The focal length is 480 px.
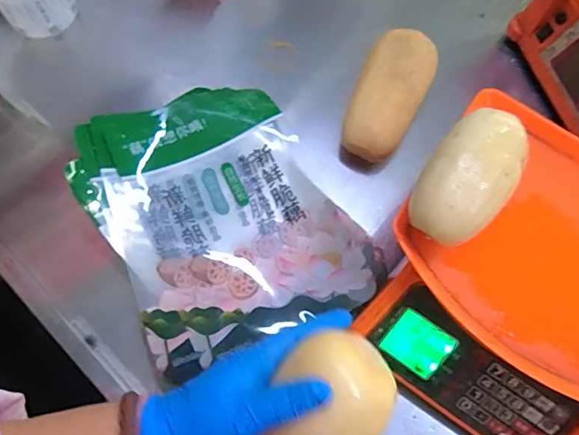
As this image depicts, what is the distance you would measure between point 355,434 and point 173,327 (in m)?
0.22

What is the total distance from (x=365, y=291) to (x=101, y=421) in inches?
10.43

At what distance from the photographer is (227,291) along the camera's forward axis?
1.629 ft

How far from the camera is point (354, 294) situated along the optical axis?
483mm

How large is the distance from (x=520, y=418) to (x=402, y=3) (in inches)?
30.32

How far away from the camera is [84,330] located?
50.3cm

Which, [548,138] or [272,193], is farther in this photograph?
[272,193]

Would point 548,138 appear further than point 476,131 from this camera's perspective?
Yes

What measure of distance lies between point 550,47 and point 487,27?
0.10 metres

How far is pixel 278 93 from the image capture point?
1046mm

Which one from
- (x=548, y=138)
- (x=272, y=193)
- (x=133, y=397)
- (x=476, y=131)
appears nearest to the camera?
(x=133, y=397)

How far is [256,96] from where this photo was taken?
57.9 cm

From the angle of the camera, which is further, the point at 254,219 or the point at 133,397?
the point at 254,219

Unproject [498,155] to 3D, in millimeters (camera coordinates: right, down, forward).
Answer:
(169, -51, 389)

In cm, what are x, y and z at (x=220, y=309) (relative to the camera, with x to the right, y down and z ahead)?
(-7.1, 9.5, 49.2)

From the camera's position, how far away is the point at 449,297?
0.42 meters

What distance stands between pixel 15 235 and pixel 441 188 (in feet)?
2.62

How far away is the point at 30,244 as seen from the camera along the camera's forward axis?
89.9 cm

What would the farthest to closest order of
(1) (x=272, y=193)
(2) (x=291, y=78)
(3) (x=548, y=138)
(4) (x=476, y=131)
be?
(2) (x=291, y=78), (1) (x=272, y=193), (3) (x=548, y=138), (4) (x=476, y=131)

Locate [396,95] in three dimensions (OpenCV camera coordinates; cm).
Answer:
(12.2, -14.0, 54.7)

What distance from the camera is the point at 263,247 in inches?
20.22

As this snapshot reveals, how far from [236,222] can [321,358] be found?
0.22 metres

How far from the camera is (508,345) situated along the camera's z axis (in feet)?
1.35
